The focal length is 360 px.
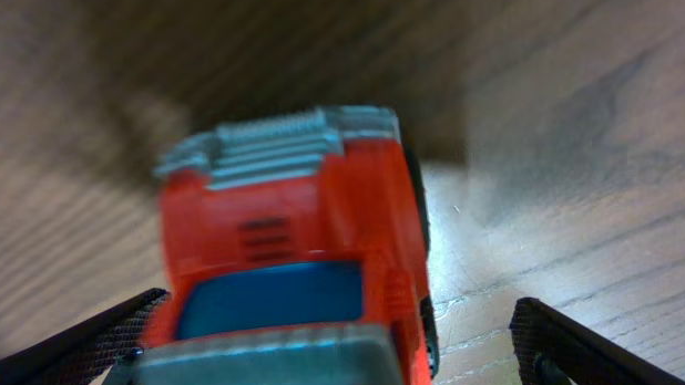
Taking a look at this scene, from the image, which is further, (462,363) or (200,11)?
(462,363)

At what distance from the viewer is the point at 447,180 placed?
0.355 feet

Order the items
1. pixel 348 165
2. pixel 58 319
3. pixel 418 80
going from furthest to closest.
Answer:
pixel 58 319, pixel 418 80, pixel 348 165

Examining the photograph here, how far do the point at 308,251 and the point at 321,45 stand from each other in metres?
0.053

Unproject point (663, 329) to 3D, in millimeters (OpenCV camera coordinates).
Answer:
(120, 51, 134)

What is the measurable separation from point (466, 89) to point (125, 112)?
0.095 meters

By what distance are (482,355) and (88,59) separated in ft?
0.547

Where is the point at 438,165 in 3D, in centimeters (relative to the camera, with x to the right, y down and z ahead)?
(2.8, -0.8, 10.6)

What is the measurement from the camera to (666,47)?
0.090 m

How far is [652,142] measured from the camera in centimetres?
10.1

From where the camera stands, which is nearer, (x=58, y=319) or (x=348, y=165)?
(x=348, y=165)

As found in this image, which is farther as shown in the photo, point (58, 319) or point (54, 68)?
point (58, 319)

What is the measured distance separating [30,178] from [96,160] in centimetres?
2.4

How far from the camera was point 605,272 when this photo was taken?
0.403 ft

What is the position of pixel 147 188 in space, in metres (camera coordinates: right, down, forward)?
(-0.061, -0.001, 0.112)

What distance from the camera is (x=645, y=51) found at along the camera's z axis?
0.297 ft

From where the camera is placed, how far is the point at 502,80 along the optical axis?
0.310 ft

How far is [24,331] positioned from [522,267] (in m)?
0.192

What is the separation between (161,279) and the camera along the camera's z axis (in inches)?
5.06

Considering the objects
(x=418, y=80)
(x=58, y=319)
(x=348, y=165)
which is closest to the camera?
(x=348, y=165)

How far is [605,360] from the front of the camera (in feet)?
0.205

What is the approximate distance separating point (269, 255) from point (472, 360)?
0.371 ft

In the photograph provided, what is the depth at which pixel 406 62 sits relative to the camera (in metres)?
0.093
